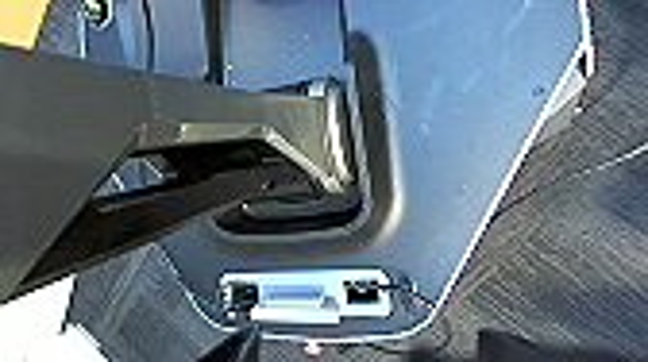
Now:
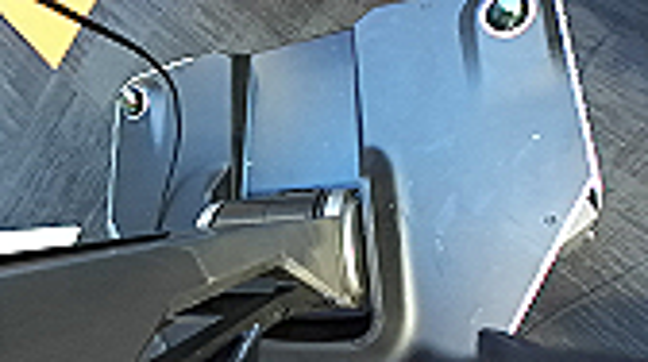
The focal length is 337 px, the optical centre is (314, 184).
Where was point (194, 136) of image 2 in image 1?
[167, 41]
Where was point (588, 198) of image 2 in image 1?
[578, 64]
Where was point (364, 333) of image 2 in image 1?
[354, 217]
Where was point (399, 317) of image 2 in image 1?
[387, 201]
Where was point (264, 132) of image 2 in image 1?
[241, 31]
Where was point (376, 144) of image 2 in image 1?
[359, 29]
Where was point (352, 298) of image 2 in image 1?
[341, 182]
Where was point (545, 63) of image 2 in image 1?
out of view
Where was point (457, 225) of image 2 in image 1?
[443, 106]
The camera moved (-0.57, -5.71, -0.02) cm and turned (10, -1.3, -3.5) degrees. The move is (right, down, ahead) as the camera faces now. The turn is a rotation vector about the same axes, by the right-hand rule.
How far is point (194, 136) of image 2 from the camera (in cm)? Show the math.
In image 1: (167, 41)
Lens distortion: small
Corrected for the turn = (167, 41) rotated by (-10, 1.3, 3.5) degrees = (191, 99)
Disparity in y = 99 - 136 = -37 px
Pixels from centre = 99 - 184 = -85 px
Depth = (focal length * move down - pixels from centre * move ahead) / disparity = (337 * (-5.71) - (-85) * (-0.02)) / (-37) = (-1924.27 - 1.7) / (-37) = -1925.97 / (-37) = 52.1 cm
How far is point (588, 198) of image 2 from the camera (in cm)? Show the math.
In image 1: (578, 64)
Lens distortion: small
Corrected for the turn = (578, 64) rotated by (-10, 1.3, 3.5) degrees = (584, 141)
Disparity in y = 141 - 198 = -57 px
Pixels from centre = 141 - 184 = -43 px
Depth = (focal length * move down - pixels from centre * move ahead) / disparity = (337 * (-5.71) - (-43) * (-0.02)) / (-57) = (-1924.27 - 0.86) / (-57) = -1925.13 / (-57) = 33.8 cm
